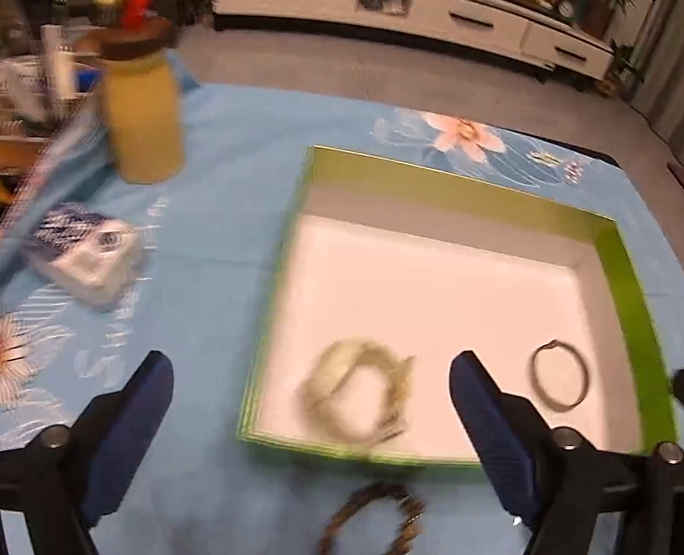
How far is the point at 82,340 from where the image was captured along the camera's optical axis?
0.235 meters

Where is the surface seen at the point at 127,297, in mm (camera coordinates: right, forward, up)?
(-153, 262, -17)

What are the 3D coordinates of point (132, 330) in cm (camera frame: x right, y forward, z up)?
(-14.2, 25.0, -3.8)

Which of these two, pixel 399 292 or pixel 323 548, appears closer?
pixel 323 548

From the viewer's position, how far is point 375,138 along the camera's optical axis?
42.4cm

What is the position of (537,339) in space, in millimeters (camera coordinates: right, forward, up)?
(162, 305, -53)

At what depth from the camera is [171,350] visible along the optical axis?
24.9 cm

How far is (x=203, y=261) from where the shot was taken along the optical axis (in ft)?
0.963

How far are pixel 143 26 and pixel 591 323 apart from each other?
45.0 cm

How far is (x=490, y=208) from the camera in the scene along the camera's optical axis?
31.0 centimetres

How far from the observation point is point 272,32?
1.564 meters

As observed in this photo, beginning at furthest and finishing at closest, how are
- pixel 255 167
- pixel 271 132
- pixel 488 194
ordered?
pixel 271 132, pixel 255 167, pixel 488 194

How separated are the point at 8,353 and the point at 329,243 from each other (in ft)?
0.865

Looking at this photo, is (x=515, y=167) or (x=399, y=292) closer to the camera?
(x=399, y=292)

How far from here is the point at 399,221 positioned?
0.331m

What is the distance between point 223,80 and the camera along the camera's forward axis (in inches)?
49.97

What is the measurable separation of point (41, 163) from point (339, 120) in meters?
0.310

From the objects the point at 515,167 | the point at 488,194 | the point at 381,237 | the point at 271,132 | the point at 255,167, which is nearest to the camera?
the point at 488,194

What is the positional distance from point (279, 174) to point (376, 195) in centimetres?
10.4

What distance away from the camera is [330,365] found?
0.223 meters

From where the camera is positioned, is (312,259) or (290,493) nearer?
(290,493)

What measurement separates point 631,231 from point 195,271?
20.12 inches

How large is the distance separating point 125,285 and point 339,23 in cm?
173.5
